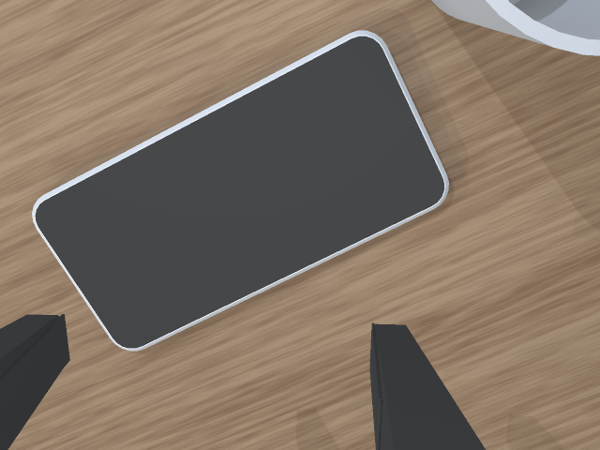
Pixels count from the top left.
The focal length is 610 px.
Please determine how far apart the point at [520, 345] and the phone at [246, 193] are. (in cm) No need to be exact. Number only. 13
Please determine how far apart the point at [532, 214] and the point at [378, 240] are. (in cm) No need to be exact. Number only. 6
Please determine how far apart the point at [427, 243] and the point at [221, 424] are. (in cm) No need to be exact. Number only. 12
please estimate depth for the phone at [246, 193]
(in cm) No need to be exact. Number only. 24
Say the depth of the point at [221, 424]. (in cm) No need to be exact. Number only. 28
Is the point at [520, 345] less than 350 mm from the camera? yep
